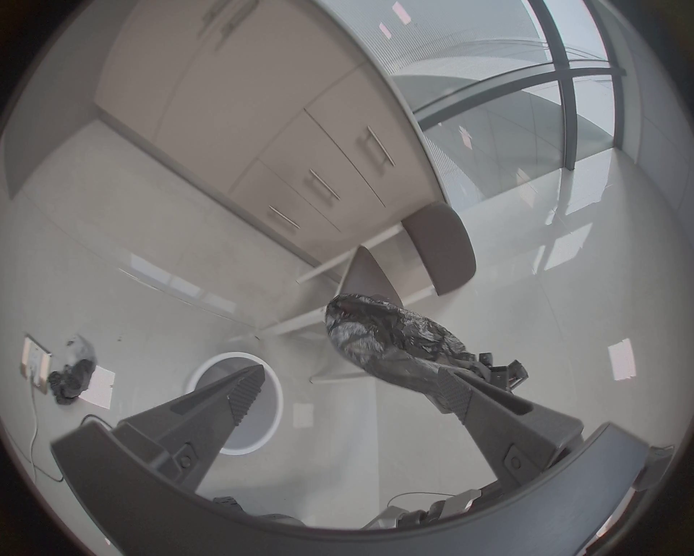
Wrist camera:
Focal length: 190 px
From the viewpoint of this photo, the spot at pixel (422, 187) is 0.61 m away.
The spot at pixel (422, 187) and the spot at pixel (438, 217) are 0.13 m apart.
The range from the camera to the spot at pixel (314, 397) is 0.77 m.
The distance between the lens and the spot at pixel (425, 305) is 1.22 m.
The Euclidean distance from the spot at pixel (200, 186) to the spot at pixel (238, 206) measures 0.19 m.
